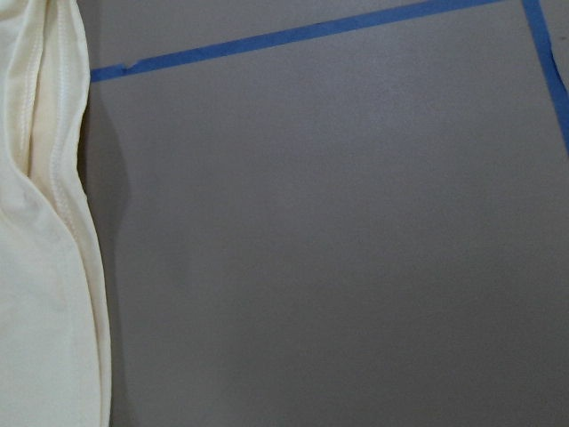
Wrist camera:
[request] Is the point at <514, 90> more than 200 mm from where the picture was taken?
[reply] yes
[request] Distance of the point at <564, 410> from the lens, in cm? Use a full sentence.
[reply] Relative to the camera, the point at <564, 410> sits at a depth of 20.9 cm.
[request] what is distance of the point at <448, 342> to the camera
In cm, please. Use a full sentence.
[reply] The distance from the camera to the point at <448, 342> is 22.3 cm.
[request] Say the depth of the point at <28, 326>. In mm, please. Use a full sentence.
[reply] The camera sees the point at <28, 326> at a depth of 249 mm.
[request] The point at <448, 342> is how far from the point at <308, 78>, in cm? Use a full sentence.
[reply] A string stretched from the point at <308, 78> to the point at <448, 342> would measure 17.8 cm.
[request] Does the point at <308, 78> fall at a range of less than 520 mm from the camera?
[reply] yes
